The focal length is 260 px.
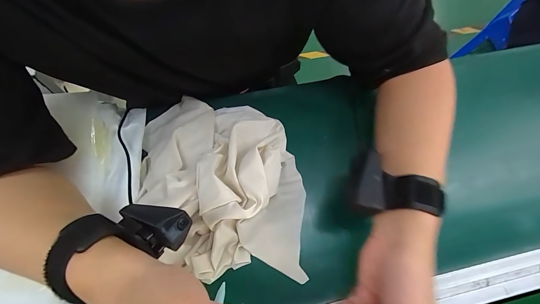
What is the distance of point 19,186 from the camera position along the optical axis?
9.32 inches

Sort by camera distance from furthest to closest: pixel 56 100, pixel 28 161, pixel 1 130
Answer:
1. pixel 56 100
2. pixel 28 161
3. pixel 1 130

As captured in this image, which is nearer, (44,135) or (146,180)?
(44,135)

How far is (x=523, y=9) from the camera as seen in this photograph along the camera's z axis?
0.851 meters

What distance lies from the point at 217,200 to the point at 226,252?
0.244 feet

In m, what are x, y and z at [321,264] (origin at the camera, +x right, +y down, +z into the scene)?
(0.065, 0.140, 0.327)

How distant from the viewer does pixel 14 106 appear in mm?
230

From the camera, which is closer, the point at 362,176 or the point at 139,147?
the point at 362,176

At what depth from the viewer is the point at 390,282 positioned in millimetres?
228

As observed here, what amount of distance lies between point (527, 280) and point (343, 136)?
0.927 ft

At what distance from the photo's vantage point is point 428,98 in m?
0.296

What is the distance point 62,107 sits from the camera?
1.010 feet

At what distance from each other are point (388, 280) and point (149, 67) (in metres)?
0.306

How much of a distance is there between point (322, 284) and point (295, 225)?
75mm

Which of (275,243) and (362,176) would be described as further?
(275,243)

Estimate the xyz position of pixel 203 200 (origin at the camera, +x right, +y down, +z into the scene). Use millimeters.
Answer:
(-73, 53, 286)

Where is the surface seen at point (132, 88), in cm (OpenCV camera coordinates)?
(-15.9, -7.3, 30.3)

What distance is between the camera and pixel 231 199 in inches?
10.86

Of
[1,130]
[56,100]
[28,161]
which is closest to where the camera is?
[1,130]

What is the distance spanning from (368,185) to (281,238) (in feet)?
0.417

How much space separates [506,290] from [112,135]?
0.523 meters

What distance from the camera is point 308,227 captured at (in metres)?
0.351

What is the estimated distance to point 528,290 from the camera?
0.316 metres
